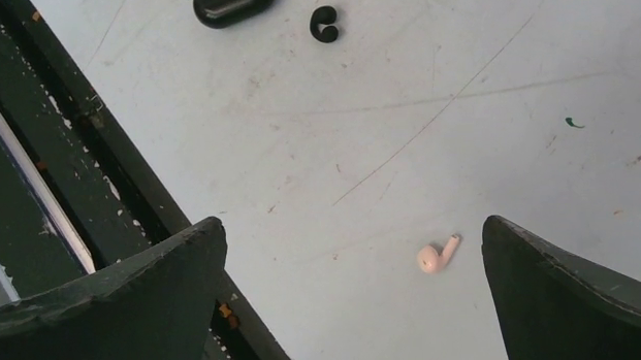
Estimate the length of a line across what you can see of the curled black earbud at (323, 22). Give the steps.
Real size ≈ 2.6 cm
Edge pixels: (322, 6), (325, 42)
Size in the image = √((325 − 322)² + (42 − 6)²) = 36 px
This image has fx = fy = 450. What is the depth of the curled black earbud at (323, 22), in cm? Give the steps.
Depth = focal length × real size / size in the image = 450 × 2.6 / 36 = 32.5 cm
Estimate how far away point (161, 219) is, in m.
0.354
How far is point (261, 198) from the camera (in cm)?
33.0
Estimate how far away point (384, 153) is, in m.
0.315
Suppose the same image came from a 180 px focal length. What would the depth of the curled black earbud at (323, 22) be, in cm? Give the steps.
Depth = focal length × real size / size in the image = 180 × 2.6 / 36 = 13.0 cm
